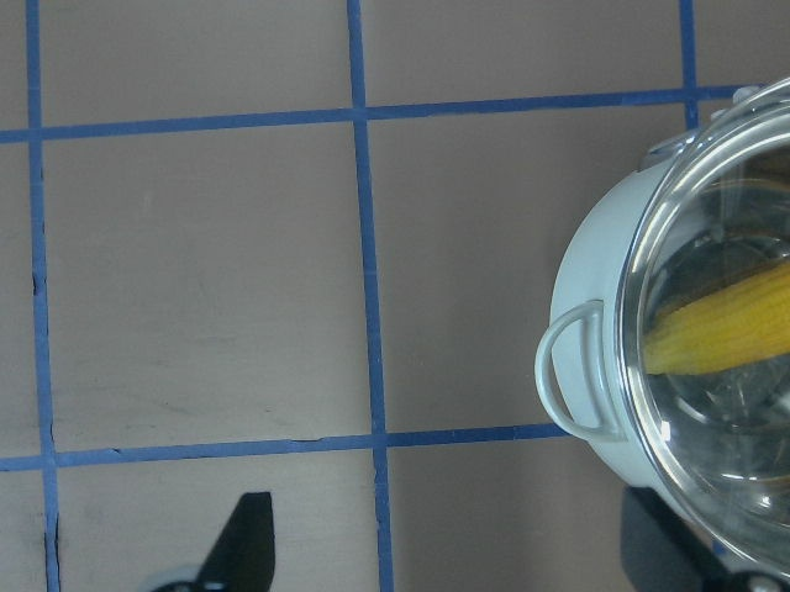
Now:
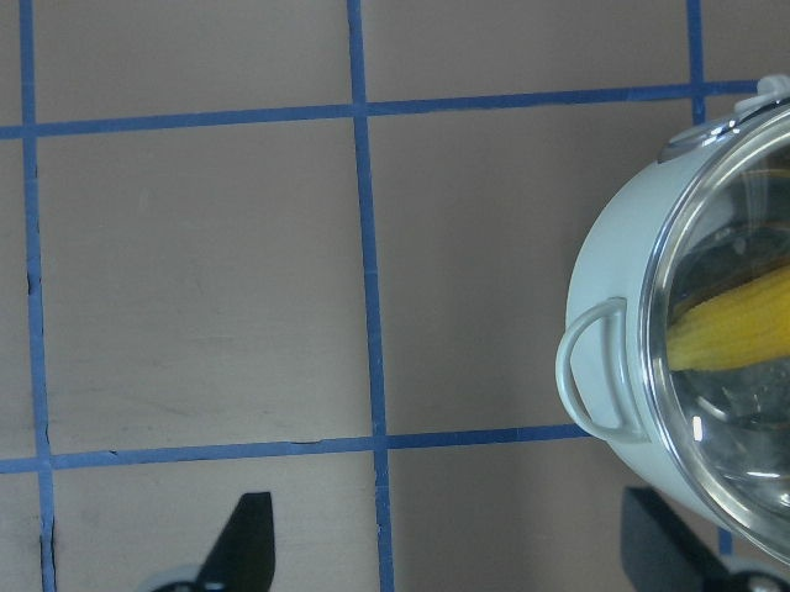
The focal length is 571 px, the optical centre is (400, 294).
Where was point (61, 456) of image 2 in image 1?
[65, 454]
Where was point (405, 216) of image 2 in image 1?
[404, 218]
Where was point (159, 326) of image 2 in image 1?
[163, 326]
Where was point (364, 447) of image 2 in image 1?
[364, 444]
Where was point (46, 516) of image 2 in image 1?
[50, 513]
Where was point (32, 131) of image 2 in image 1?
[38, 134]
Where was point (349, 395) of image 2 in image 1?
[349, 394]
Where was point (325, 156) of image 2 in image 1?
[325, 159]
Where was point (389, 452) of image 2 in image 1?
[388, 449]
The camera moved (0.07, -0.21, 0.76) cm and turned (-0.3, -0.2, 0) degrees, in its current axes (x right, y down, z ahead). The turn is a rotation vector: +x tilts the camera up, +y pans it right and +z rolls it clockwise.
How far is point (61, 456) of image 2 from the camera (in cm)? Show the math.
Same point in image 1: (65, 454)
Lens distortion: small
Without the rotation = (65, 454) rotated by (0.3, 0.2, 0) degrees = (68, 450)
Parallax in x = 68 - 61 = 7 px, too small to triangulate
Estimated depth ≈ 40.4 cm
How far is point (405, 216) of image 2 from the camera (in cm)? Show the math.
Same point in image 1: (404, 218)
Lens distortion: small
Without the rotation = (404, 218) rotated by (0.3, 0.2, 0) degrees = (406, 215)
Parallax in x = 406 - 405 = 1 px, too small to triangulate
Estimated depth ≈ 40.8 cm
